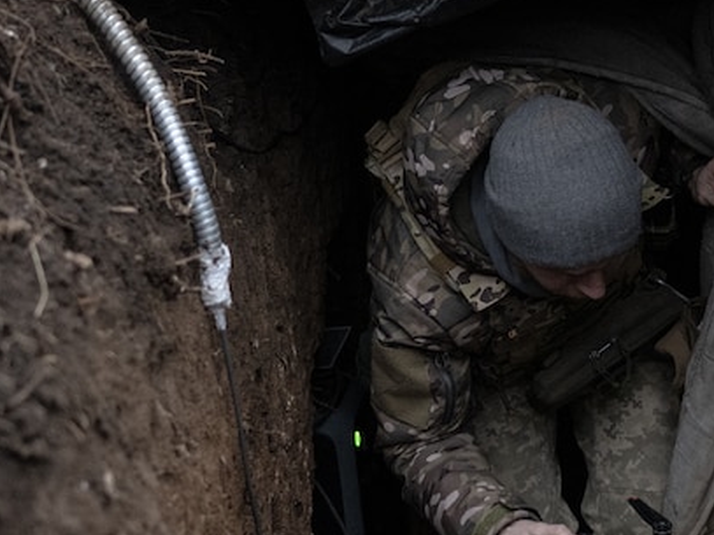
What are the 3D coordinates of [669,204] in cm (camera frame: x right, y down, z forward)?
(83, -17, 402)

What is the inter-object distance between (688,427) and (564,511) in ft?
1.66

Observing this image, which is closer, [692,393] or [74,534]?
[74,534]

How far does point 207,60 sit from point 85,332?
131 centimetres

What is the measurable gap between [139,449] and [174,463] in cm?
16

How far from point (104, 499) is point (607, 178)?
4.88ft

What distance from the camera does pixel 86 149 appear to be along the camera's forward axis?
2.95 m

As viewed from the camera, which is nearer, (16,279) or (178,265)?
(16,279)

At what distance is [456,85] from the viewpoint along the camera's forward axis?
12.4 ft

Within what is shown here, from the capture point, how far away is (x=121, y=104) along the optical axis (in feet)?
10.3

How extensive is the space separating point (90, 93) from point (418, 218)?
1.06 meters

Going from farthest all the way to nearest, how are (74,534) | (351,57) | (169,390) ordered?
(351,57) → (169,390) → (74,534)

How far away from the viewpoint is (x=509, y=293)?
3.79m

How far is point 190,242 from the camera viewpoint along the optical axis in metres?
3.11

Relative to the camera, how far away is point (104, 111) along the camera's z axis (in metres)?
3.08

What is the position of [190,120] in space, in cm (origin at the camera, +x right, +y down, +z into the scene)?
(-38, -34, 354)

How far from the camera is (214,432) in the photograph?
311cm

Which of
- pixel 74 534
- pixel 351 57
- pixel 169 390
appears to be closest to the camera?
pixel 74 534

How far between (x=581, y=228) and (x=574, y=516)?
1.26 m

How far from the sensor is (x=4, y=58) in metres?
2.85

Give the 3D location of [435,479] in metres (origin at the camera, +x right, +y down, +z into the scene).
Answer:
(0.20, 0.53, 3.83)

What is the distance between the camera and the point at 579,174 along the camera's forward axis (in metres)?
3.42

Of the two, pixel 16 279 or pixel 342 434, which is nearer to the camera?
pixel 16 279
